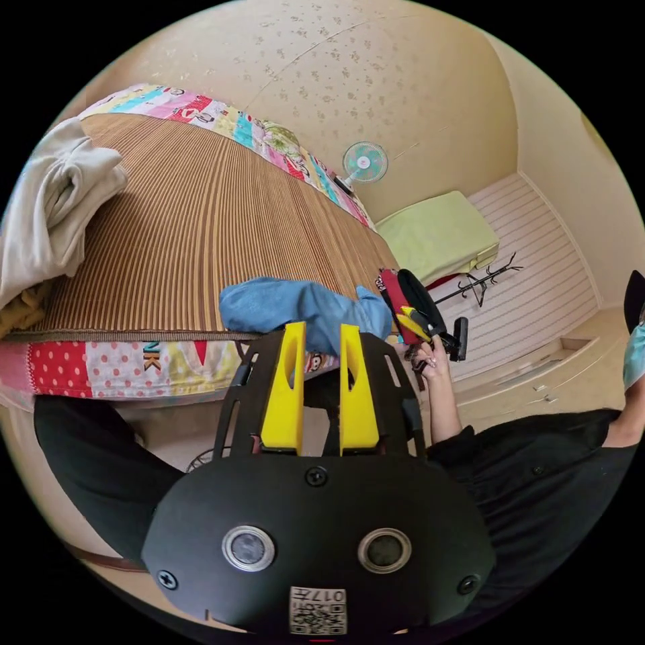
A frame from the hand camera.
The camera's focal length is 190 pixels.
<question>Could you check which is nearer to the camera, pixel (x=260, y=225) or pixel (x=478, y=419)?</question>
<answer>pixel (x=260, y=225)</answer>
<question>Verify: pixel (x=195, y=287) has smaller depth from the camera than pixel (x=158, y=336).</question>
<answer>no</answer>
<question>Find the depth of pixel (x=453, y=214). I need it in mm.</question>
<answer>1921</answer>
